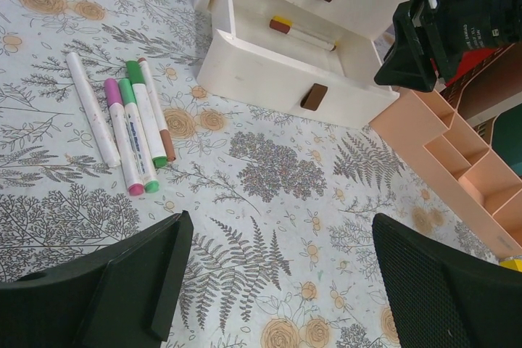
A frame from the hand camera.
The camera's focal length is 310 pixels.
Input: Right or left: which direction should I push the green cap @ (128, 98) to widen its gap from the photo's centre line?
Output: Left
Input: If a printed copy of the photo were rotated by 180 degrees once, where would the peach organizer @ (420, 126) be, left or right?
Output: Left
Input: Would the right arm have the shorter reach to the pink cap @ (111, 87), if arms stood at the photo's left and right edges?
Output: No
